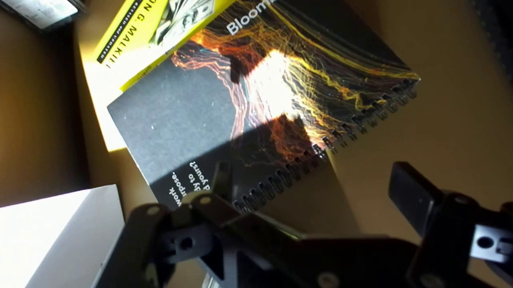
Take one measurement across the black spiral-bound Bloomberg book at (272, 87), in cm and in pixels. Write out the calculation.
Real span ≈ 22.6 cm
Opposite edges: (146, 180), (362, 22)
Span in pixels = √((362 − 146)² + (180 − 22)²) = 268 px
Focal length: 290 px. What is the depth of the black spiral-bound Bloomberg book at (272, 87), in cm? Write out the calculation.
Depth = focal length × real span / span in pixels = 290 × 22.6 / 268 = 24.5 cm
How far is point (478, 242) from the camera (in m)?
0.11
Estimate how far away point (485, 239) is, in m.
0.11
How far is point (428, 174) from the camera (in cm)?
25.5
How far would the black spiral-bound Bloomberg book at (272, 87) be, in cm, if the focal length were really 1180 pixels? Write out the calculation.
Depth = focal length × real span / span in pixels = 1180 × 22.6 / 268 = 99.5 cm
